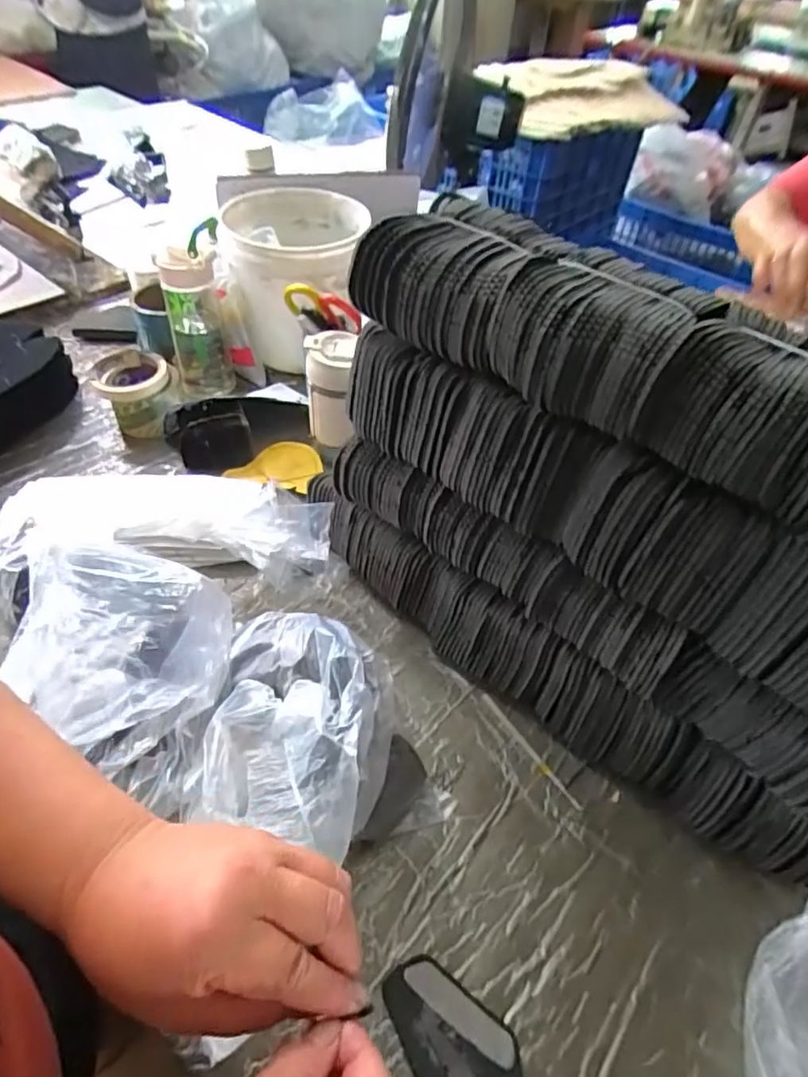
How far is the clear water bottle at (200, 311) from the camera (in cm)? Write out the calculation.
Edge pixels: (176, 246), (205, 398)
True size ≈ 20.8 cm
Size in pixels = √((205 - 176)² + (398 - 246)²) = 155 px
Focal length ≈ 590 px
Distance = focal length × true size / size in pixels = 590 × 20.8 / 155 = 79.2 cm
